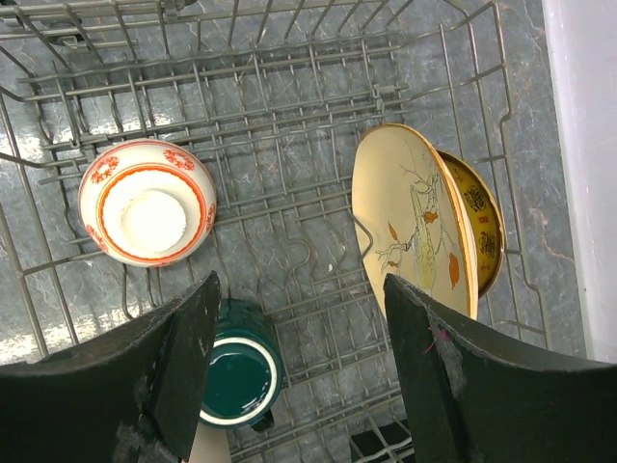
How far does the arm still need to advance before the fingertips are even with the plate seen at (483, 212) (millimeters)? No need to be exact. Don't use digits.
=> One hundred thirty-five millimetres.
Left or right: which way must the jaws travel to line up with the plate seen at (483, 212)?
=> Right.
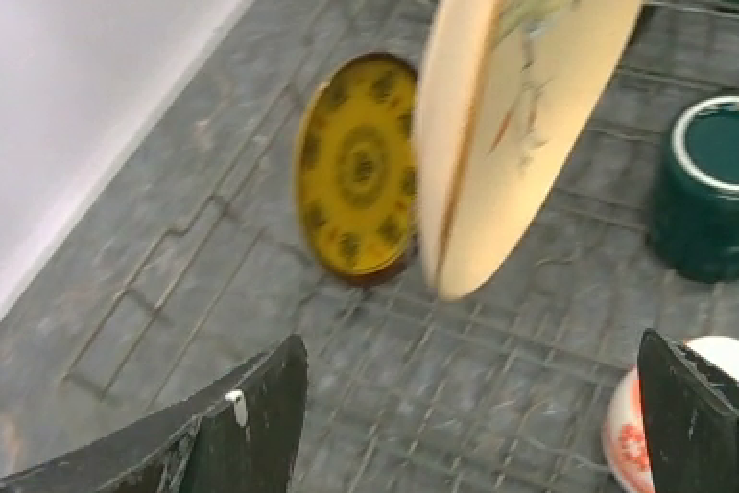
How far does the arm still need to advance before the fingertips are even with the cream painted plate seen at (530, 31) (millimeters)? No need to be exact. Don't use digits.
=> One hundred eighty millimetres.
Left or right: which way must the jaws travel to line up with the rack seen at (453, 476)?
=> Left.
